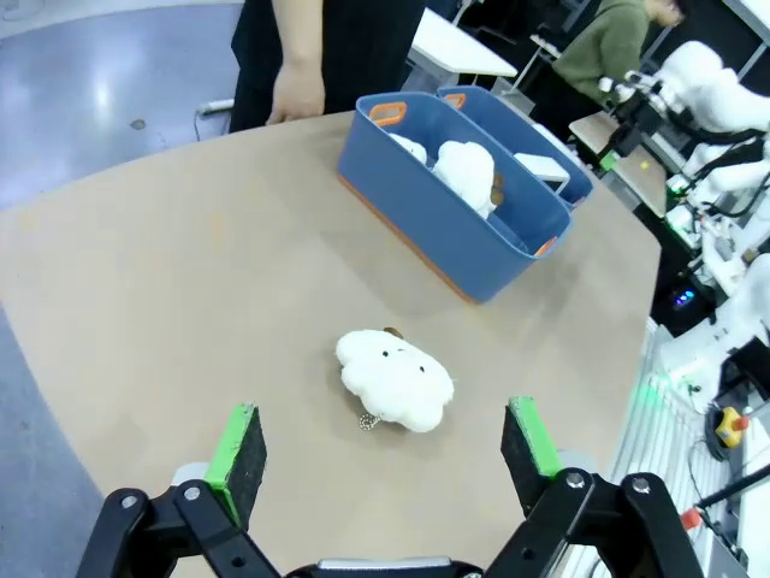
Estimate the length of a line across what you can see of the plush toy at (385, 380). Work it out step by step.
True size ≈ 9.2 cm
Edges: (342, 380), (452, 380)
Size in pixels = 452 - 342 = 110 px
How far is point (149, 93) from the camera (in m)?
1.71
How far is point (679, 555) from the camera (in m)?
0.06
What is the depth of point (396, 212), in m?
0.49
